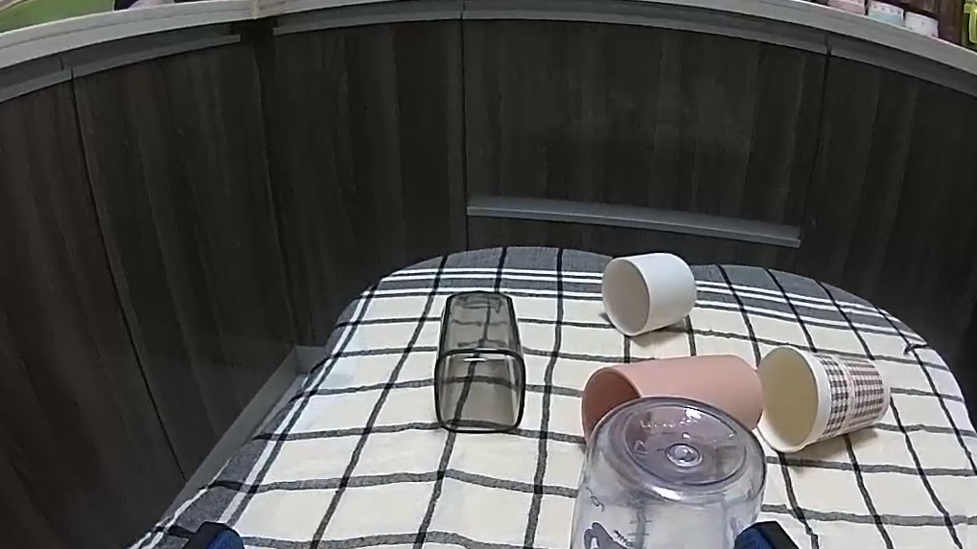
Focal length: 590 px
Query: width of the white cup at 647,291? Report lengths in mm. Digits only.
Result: 81
